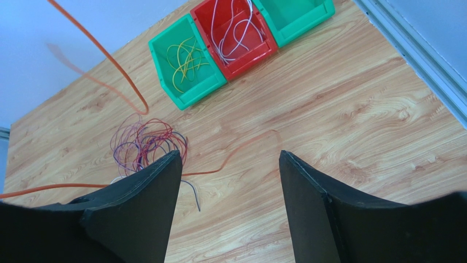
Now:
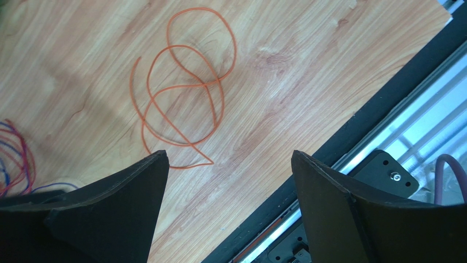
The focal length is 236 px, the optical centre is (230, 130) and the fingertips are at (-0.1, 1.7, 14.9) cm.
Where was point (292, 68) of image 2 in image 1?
[368, 183]
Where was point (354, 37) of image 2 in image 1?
[427, 182]
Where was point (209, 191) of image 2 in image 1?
[270, 241]
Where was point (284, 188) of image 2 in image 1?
out of view
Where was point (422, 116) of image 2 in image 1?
out of view
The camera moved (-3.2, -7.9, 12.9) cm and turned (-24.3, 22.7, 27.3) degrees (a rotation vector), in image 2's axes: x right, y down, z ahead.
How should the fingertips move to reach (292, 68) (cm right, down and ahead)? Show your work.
Match in image 1: (368, 183)
Lens distortion: small
Without the rotation = (368, 183) rotated by (24.3, -22.7, -27.3) degrees = (252, 41)
Shift in x = 252 - 292 = -40 px
Pixels from centre = 252 - 230 = 22 px
Depth = (focal length * move right - pixels from centre * move ahead) / shift = (236 * (-3.2) - 22 * 12.9) / (-40) = (-755.2 - 283.8) / (-40) = -1039 / (-40) = 26.0 cm
Right of the camera = (x - centre x) * depth / focal length = (292 - 230) * 26.0 / 236 = 6.8 cm
Down from the camera = (y - centre y) * depth / focal length = (68 - 130) * 26.0 / 236 = -6.8 cm
Offset = (right, down, depth) - fingertips = (6.8, -6.8, 26.0) - (-0.1, 1.7, 14.9) = (6.9, -8.5, 11.1) cm
Between the fingers? no
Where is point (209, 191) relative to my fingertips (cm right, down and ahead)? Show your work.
Match in image 1: (270, 241)
Lens distortion: small
Without the rotation = (270, 241) rotated by (24.3, -22.7, -27.3) degrees = (198, 129)
Shift in y = 129 - 191 = -62 px
Pixels from centre = 129 - 130 = -1 px
Depth = (focal length * move down - pixels from centre * move ahead) / shift = (236 * (-7.9) - (-1) * 12.9) / (-62) = (-1864.4 - (-12.9)) / (-62) = -1851.5 / (-62) = 29.9 cm
Right of the camera = (x - centre x) * depth / focal length = (209 - 230) * 29.9 / 236 = -2.7 cm
Down from the camera = (y - centre y) * depth / focal length = (191 - 130) * 29.9 / 236 = 7.7 cm
Offset = (right, down, depth) - fingertips = (-2.7, 7.7, 29.9) - (-0.1, 1.7, 14.9) = (-2.6, 6.0, 15.0) cm
Between the fingers? no
